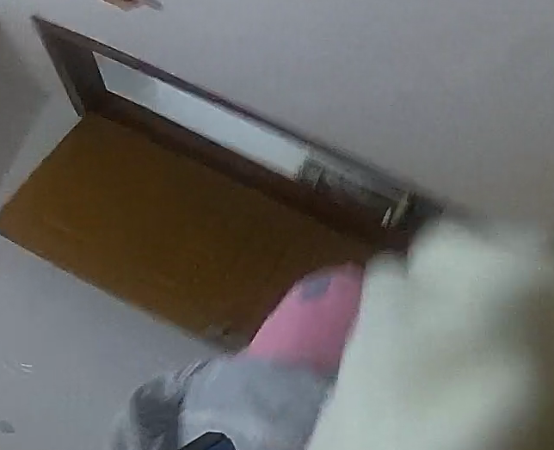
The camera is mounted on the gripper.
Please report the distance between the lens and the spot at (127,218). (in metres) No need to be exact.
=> I'd say 2.73 m.
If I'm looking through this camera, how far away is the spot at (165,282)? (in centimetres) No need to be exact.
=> About 262 cm from the camera.
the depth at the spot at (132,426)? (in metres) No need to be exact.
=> That's 0.92 m.
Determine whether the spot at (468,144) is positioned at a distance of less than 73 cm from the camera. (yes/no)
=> No.
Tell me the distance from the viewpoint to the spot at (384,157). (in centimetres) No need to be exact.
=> 202 cm, roughly.
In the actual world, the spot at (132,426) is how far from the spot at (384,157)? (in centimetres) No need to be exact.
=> About 134 cm, straight-line.
